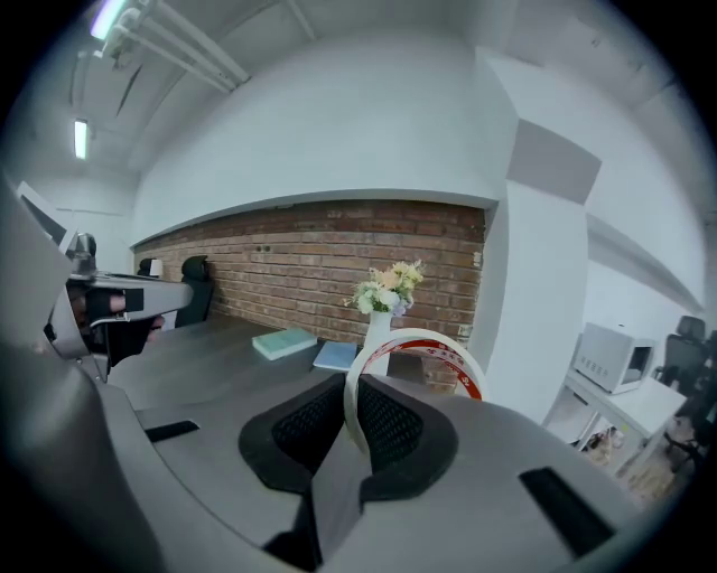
What is the distance between the camera and the point at (x=408, y=424)?
(A) 33 millimetres
(B) 61 millimetres
(C) 9 millimetres
(D) 18 millimetres

B

Does the point at (x=227, y=272) fall at a range of less than 660 millimetres from the camera?
(A) No
(B) Yes

A

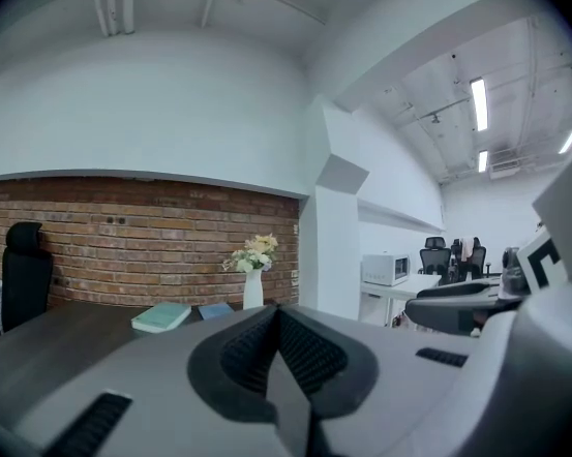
What is the distance between the camera and the point at (x=214, y=110)?
(A) 713 millimetres
(B) 301 millimetres
(C) 463 millimetres

A

Does the point at (x=296, y=233) fall at a range of less than 400 millimetres from the camera?
(A) No
(B) Yes

A

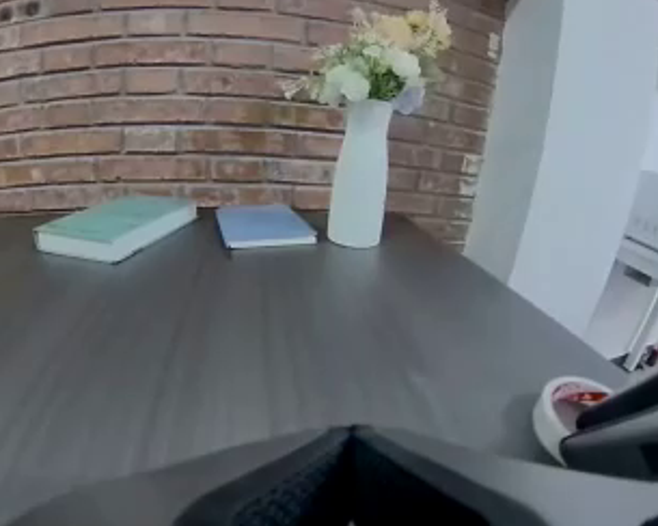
What is the distance between the camera and the point at (x=536, y=113)?
(A) 592 millimetres
(B) 315 millimetres

A

Does the point at (x=477, y=287) fall at a range of less than 300 millimetres from the camera?
(A) No
(B) Yes

A

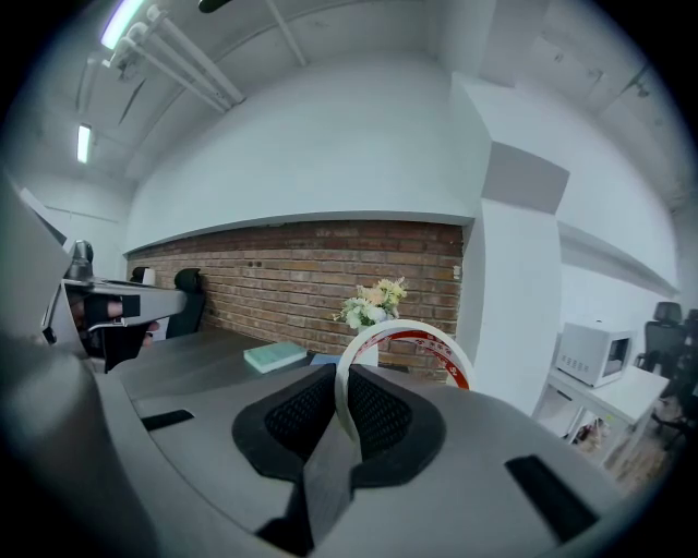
What is the distance between the camera and the point at (x=400, y=266)?
(A) 718 millimetres
(B) 1146 millimetres
(C) 1829 millimetres
(D) 2919 millimetres

A

Does the point at (x=405, y=353) fall at a range of less than 2000 millimetres from the camera?
(A) No
(B) Yes

B

